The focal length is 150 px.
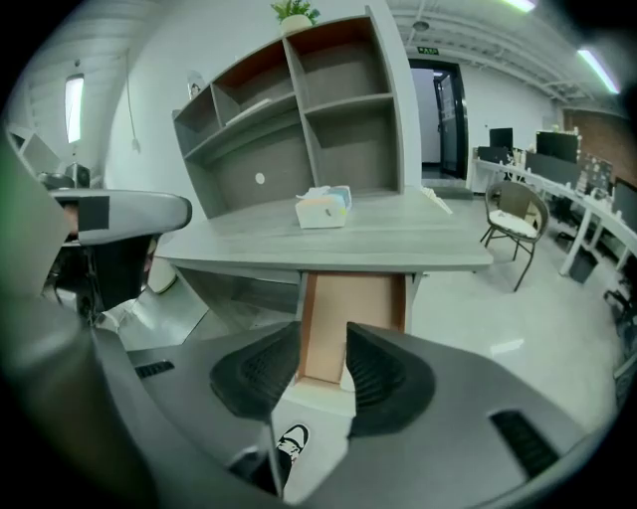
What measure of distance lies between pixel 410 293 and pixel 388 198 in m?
0.261

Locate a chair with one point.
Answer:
(517, 215)

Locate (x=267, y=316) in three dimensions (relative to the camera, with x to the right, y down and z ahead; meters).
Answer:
(-0.354, 0.431, 0.920)

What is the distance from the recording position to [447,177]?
233.3 centimetres

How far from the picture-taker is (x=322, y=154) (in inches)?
18.44

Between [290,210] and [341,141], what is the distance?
0.979 ft

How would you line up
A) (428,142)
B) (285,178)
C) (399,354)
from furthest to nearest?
(428,142) → (285,178) → (399,354)

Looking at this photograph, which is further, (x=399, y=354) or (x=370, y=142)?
(x=370, y=142)

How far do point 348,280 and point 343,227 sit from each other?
0.370ft

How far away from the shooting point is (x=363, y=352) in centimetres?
8.7

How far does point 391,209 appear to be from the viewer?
29.6 cm

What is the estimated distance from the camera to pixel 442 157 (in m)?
2.465

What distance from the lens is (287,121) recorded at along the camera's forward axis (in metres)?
0.429

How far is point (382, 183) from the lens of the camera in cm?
47.7

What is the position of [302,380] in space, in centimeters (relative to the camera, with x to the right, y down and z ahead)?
(-3.7, 26.0, 24.8)

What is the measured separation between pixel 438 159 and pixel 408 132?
3.626 meters

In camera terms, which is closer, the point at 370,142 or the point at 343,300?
the point at 343,300

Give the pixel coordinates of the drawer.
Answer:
[351,315]

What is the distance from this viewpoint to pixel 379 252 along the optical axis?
18.2 centimetres
